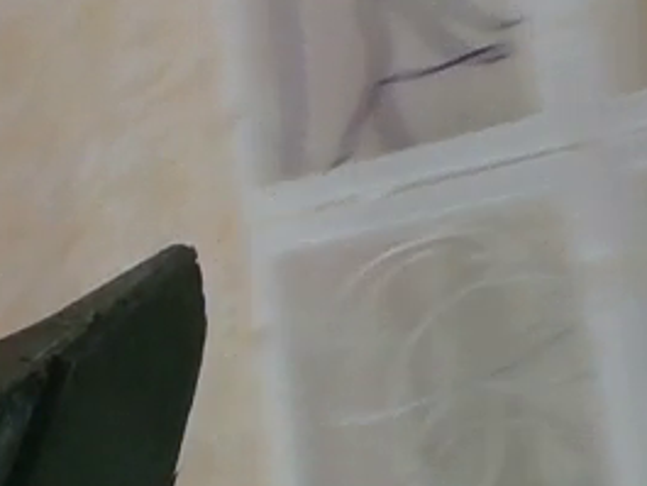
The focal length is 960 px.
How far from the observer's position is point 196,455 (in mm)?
432

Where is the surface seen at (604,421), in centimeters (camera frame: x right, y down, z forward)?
(7.4, 4.7, 25.0)

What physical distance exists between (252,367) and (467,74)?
153 millimetres

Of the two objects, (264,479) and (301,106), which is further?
(264,479)

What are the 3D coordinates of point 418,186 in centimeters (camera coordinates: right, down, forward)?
(2.8, -1.7, 28.1)

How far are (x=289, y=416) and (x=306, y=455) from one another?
0.042 feet

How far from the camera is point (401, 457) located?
0.349 meters

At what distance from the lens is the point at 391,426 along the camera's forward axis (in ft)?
1.129

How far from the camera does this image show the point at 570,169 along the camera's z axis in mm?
253

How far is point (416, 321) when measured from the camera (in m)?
0.361

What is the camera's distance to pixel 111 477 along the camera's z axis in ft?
0.374

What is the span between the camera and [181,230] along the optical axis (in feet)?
1.437

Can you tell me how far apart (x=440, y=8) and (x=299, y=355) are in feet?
0.475

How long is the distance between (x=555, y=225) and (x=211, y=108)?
0.691 ft

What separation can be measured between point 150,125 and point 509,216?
0.227 meters

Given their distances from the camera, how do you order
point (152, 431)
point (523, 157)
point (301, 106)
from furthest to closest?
point (301, 106)
point (523, 157)
point (152, 431)

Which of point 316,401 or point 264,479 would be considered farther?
point 264,479

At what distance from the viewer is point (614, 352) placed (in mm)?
247

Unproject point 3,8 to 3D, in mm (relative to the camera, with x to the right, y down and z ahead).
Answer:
(-163, -121, 509)

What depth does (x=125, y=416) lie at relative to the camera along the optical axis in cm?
11.8

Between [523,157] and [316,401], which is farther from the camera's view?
[316,401]

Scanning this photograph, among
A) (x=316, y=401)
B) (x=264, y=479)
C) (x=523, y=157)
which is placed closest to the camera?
(x=523, y=157)

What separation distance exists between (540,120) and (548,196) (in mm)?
21
